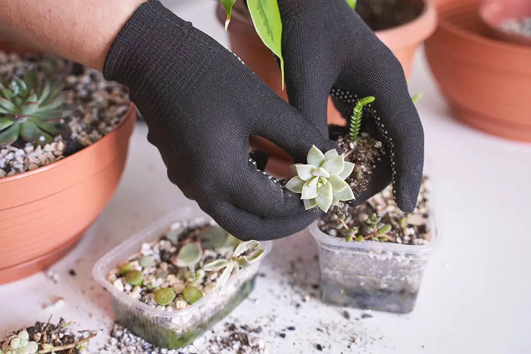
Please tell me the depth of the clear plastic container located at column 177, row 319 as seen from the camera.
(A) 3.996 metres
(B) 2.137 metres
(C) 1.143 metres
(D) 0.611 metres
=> (D) 0.611 metres
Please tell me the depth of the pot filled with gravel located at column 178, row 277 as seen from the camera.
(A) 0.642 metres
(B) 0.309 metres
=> (A) 0.642 metres
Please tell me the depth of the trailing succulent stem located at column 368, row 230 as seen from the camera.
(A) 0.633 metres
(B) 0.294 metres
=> (A) 0.633 metres
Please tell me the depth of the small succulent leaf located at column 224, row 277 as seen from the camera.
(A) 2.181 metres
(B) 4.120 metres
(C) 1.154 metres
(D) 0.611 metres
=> (D) 0.611 metres
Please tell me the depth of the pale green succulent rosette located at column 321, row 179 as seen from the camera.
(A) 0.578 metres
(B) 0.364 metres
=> (A) 0.578 metres
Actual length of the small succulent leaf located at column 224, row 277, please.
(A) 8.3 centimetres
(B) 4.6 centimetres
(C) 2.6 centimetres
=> (C) 2.6 centimetres
